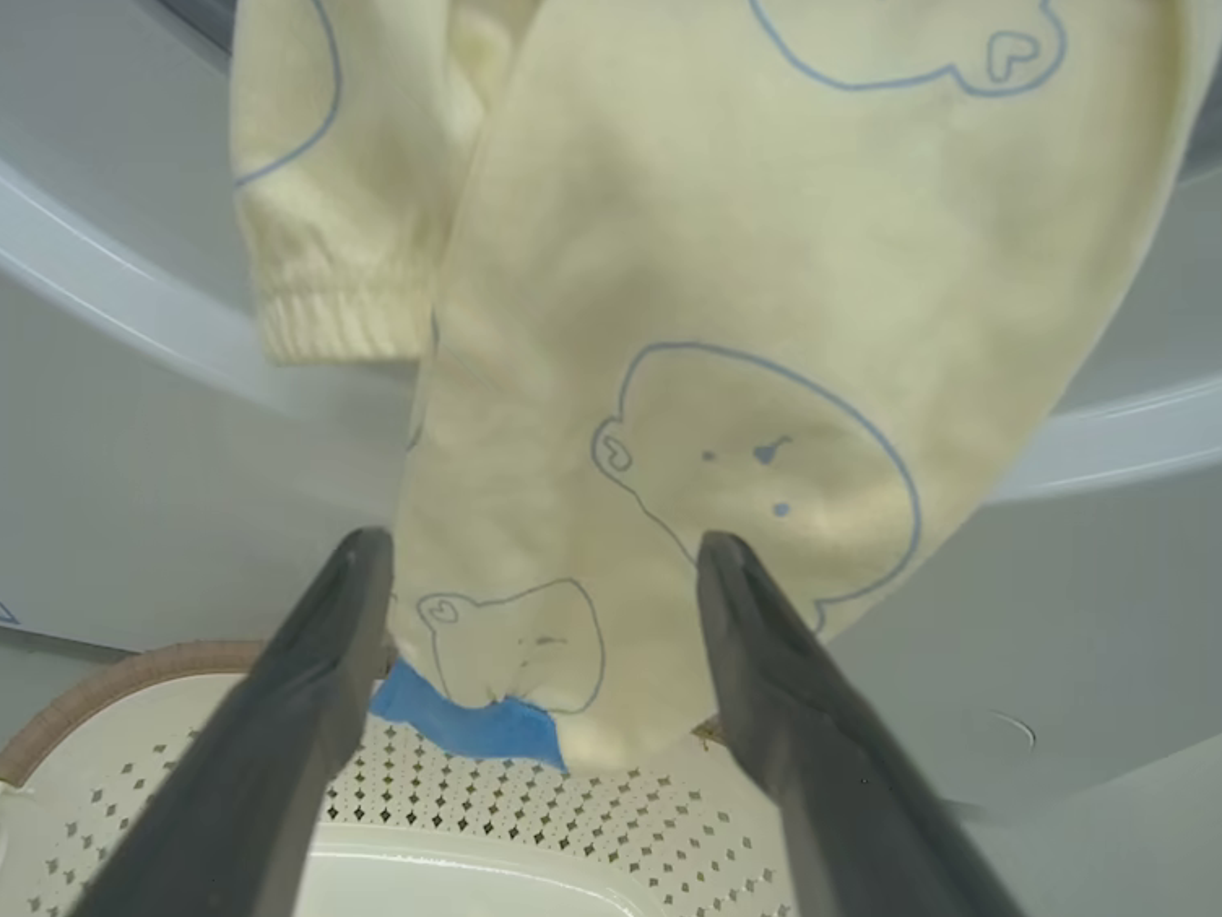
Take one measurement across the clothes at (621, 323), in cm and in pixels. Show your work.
Real span ≈ 16.4 cm
Edge pixels: (260, 323), (1107, 323)
Span in the image = 1107 - 260 = 847 px
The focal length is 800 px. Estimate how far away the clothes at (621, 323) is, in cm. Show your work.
Depth = focal length × real span / span in the image = 800 × 16.4 / 847 = 15.5 cm
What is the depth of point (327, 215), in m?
0.16
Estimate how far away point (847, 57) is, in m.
0.14
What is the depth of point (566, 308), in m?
0.16
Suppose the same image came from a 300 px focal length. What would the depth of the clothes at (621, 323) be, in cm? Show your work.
Depth = focal length × real span / span in the image = 300 × 16.4 / 847 = 5.8 cm
